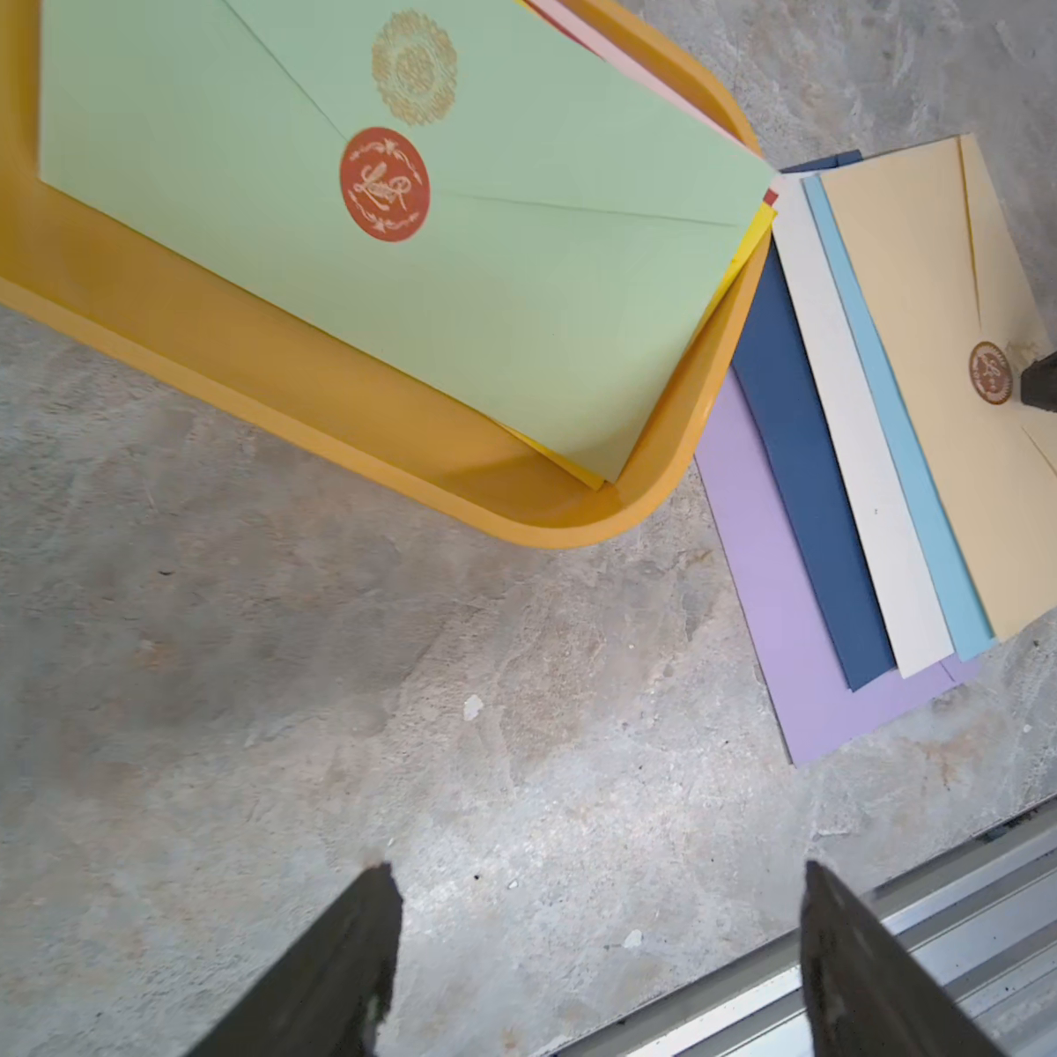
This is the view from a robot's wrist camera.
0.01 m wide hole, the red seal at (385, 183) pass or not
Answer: no
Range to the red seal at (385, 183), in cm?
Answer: roughly 19.2 cm
